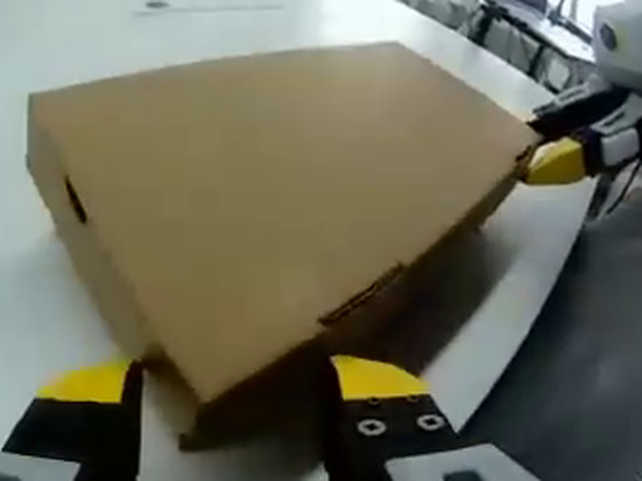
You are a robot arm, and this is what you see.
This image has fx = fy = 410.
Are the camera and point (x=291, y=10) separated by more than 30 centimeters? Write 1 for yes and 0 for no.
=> 1
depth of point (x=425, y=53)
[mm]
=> 656 millimeters
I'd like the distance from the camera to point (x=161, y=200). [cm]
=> 13.3 centimeters
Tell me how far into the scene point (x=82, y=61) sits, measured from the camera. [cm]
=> 33.8 centimeters
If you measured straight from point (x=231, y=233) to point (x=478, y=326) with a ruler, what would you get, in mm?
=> 196 millimeters
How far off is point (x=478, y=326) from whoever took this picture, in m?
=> 0.261 meters
